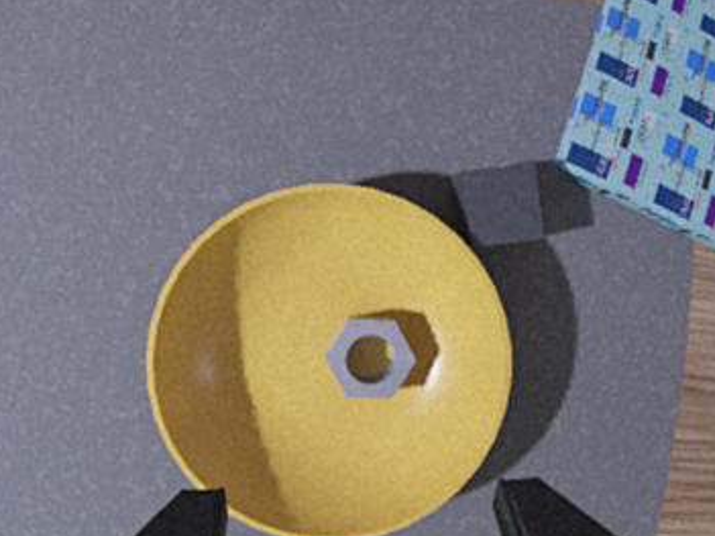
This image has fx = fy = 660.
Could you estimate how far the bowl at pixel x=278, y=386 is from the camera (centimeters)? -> That's 33.9 cm.
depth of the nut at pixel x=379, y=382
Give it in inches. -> It's roughly 12.6 in from the lens.
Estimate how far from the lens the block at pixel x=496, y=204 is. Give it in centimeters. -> The block at pixel x=496, y=204 sits about 31.0 cm away.
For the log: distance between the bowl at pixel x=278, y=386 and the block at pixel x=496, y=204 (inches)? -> Just about 5.7 in.
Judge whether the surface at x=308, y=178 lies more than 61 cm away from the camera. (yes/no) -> No
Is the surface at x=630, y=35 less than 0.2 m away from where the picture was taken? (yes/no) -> No
